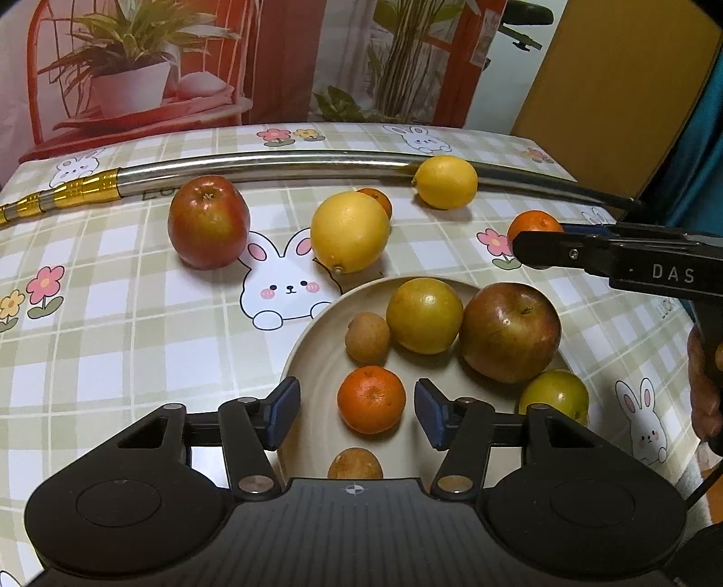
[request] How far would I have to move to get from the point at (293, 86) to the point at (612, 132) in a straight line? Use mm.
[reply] 624 mm
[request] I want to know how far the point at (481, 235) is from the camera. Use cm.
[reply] 31 cm
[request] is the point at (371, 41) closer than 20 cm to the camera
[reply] No
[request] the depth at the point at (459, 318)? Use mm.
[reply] 192 mm
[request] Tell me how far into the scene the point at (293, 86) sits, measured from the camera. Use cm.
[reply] 52 cm
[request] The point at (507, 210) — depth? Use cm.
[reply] 36 cm
